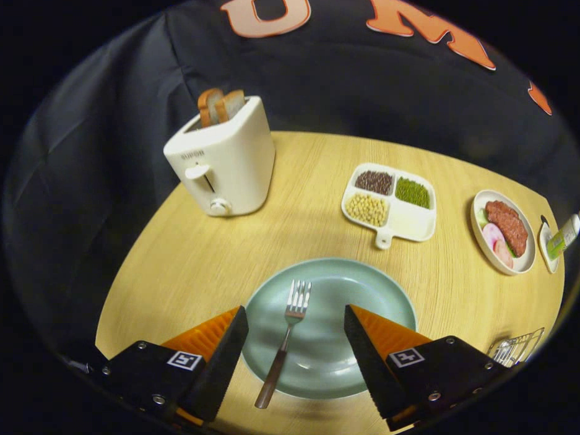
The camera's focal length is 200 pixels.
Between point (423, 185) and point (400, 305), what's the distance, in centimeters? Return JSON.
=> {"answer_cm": 26.8}
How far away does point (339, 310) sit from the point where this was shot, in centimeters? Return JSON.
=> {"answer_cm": 22.1}
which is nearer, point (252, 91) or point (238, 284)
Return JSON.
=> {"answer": "point (238, 284)"}
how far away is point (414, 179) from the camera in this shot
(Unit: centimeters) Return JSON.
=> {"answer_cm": 34.3}
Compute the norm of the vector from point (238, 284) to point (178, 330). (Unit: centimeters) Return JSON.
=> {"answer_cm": 13.7}
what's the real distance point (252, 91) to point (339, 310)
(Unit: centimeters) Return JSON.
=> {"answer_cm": 75.4}
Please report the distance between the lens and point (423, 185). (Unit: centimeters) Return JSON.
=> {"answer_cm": 33.0}
